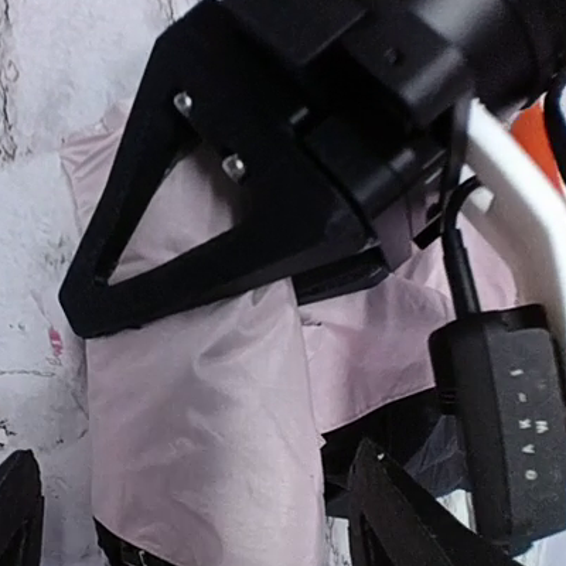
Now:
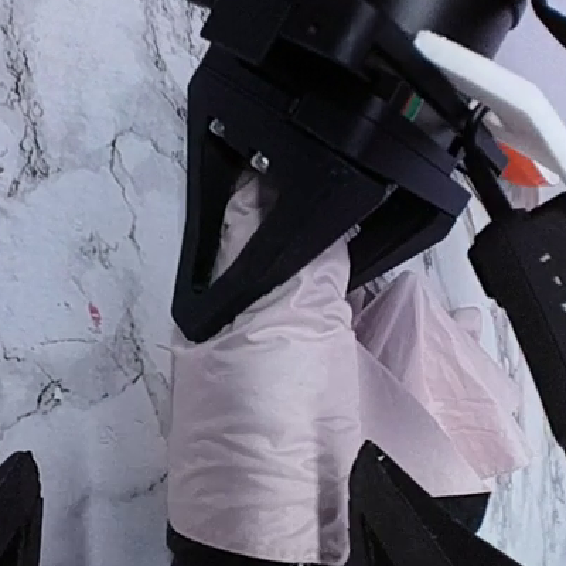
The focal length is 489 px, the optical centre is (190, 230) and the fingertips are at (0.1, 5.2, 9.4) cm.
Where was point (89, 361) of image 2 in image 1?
[44, 399]
